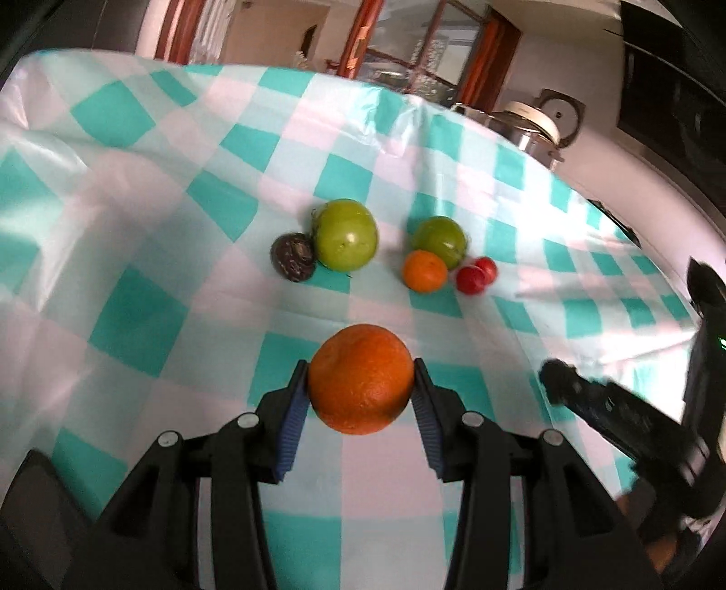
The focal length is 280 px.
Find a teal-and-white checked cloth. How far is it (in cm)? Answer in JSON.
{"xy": [152, 183], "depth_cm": 12.1}
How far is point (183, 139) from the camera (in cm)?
16.5
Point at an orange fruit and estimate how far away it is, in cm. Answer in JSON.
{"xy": [361, 369], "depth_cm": 9.5}
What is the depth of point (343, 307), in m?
0.222
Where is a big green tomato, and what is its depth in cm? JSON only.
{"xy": [344, 228], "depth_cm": 22.1}
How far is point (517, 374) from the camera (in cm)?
22.0
